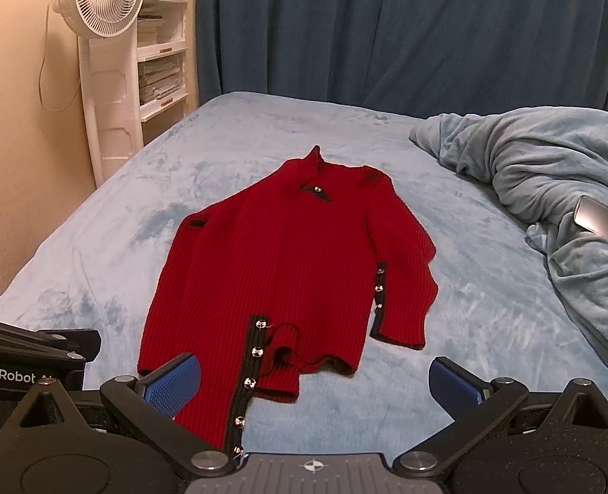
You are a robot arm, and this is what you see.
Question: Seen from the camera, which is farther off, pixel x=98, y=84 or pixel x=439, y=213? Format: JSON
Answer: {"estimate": "pixel x=98, y=84"}

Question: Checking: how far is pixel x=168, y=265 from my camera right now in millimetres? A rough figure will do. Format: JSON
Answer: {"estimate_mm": 516}

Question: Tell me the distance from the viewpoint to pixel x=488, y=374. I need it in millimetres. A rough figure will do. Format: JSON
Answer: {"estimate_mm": 423}

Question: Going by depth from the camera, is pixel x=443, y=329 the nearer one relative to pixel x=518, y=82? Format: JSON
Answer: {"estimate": true}

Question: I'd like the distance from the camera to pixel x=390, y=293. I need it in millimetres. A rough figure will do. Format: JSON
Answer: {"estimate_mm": 521}

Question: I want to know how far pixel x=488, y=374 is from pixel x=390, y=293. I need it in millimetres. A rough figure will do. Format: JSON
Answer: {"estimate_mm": 191}

